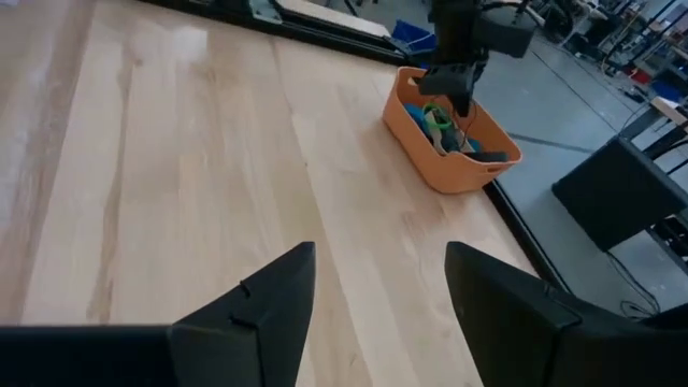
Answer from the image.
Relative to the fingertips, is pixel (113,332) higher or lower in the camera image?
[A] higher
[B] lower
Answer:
B
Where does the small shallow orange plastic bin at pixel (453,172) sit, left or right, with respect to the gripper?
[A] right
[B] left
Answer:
A
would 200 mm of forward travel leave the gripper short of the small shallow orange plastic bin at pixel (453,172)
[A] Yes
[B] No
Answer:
A
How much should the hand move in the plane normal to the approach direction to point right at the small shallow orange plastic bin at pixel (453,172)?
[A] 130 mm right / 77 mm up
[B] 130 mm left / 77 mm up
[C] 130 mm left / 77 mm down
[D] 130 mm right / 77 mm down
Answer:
D
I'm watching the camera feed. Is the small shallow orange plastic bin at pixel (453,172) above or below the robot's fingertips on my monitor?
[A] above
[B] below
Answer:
A
